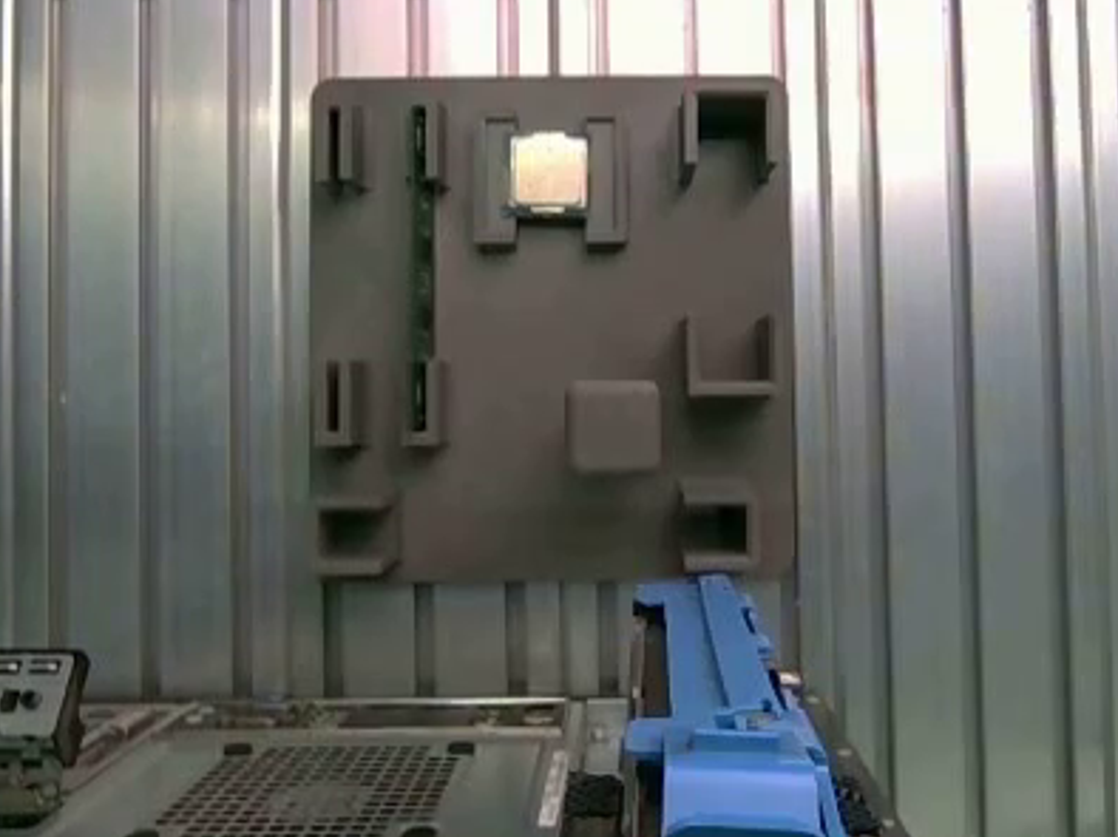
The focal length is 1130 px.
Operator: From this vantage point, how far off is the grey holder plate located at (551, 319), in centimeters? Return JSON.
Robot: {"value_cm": 48.2}
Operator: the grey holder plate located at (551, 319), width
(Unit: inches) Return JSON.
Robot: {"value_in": 8.0}
